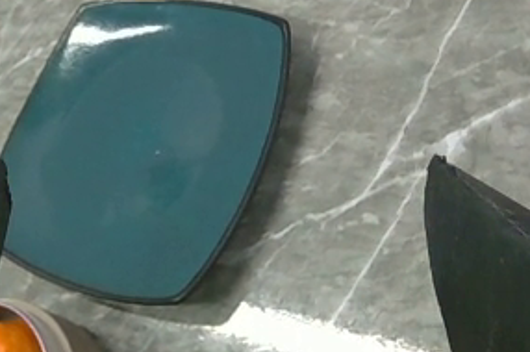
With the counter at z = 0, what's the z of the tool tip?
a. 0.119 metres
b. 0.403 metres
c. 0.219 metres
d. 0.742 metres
c
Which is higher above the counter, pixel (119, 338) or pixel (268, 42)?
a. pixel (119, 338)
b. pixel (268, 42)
b
